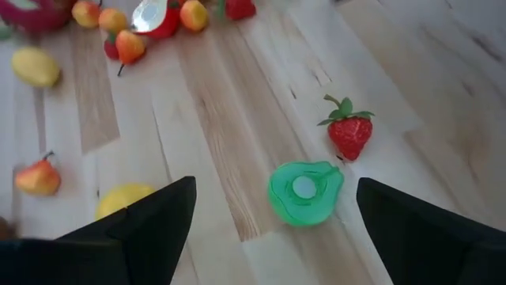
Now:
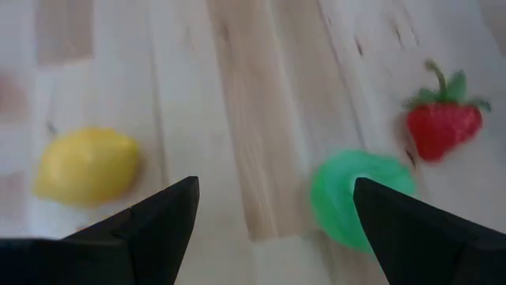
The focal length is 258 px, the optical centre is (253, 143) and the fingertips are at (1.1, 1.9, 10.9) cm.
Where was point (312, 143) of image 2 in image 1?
[272, 164]
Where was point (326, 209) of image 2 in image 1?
[279, 205]
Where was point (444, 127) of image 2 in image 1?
[346, 135]
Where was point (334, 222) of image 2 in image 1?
[286, 212]
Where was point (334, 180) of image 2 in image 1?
[281, 183]
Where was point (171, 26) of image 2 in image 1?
[166, 106]
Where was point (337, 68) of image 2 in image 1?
[280, 109]
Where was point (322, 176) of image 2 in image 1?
[272, 183]
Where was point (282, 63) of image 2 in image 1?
[243, 115]
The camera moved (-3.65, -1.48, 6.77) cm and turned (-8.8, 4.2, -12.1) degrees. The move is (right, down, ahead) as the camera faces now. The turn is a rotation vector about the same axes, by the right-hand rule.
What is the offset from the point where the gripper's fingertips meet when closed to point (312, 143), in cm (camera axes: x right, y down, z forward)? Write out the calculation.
In image 1: (272, 164)
Lens distortion: small
With the camera's turn undone = (272, 164) rotated by (8.8, -4.2, 12.1) degrees = (253, 126)
Parallax in x = 253 - 312 = -59 px
Pixels from centre = 253 - 253 = 0 px
Depth = (focal length * move right - pixels from centre * move ahead) / parallax = (258 * (-3.65) - 0 * 6.77) / (-59) = (-941.7 - 0) / (-59) = -941.7 / (-59) = 16.0 cm
Right of the camera = (x - centre x) * depth / focal length = (312 - 253) * 16.0 / 258 = 3.7 cm
Down from the camera = (y - centre y) * depth / focal length = (143 - 143) * 16.0 / 258 = 0.0 cm
From the fingertips = (right, down, depth) - fingertips = (3.7, 0.0, 16.0) - (1.1, 1.9, 10.9) = (2.6, -1.9, 5.1) cm
Between the fingers? no
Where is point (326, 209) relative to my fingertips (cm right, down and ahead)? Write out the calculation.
In image 1: (279, 205)
Lens distortion: small
With the camera's turn undone = (279, 205) rotated by (8.8, -4.2, 12.1) degrees = (251, 166)
Parallax in x = 251 - 326 = -75 px
Pixels from centre = 251 - 253 = -2 px
Depth = (focal length * move right - pixels from centre * move ahead) / parallax = (258 * (-3.65) - (-2) * 6.77) / (-75) = (-941.7 - (-13.54)) / (-75) = -928.16 / (-75) = 12.4 cm
Right of the camera = (x - centre x) * depth / focal length = (326 - 253) * 12.4 / 258 = 3.5 cm
Down from the camera = (y - centre y) * depth / focal length = (209 - 143) * 12.4 / 258 = 3.2 cm
From the fingertips = (right, down, depth) - fingertips = (3.5, 3.2, 12.4) - (1.1, 1.9, 10.9) = (2.4, 1.3, 1.5) cm
Between the fingers? maybe
